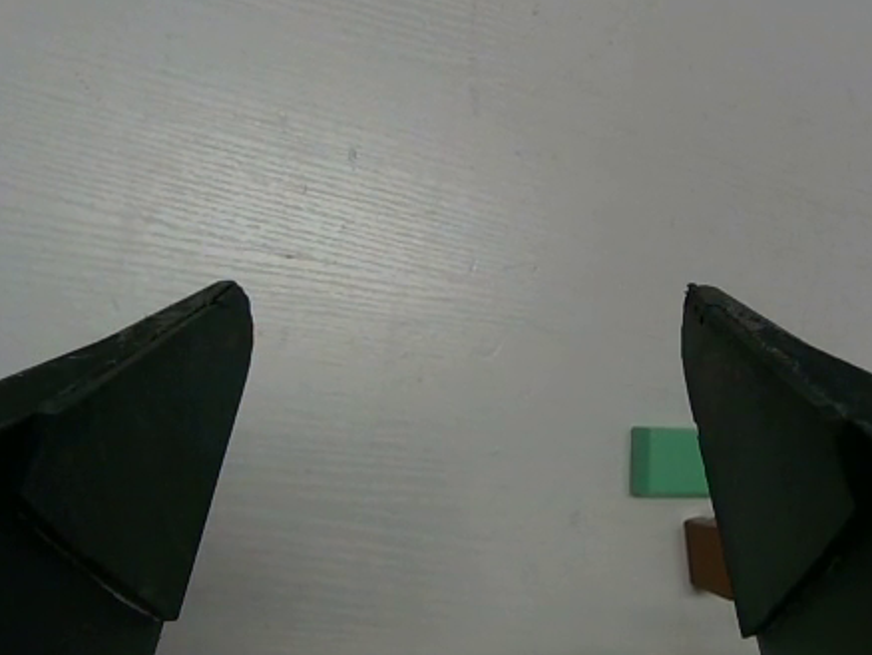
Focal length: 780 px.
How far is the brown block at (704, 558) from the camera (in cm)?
34.3
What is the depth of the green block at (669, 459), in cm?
34.9
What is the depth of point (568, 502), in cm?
35.2
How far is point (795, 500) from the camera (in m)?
0.094
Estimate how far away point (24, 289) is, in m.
0.283
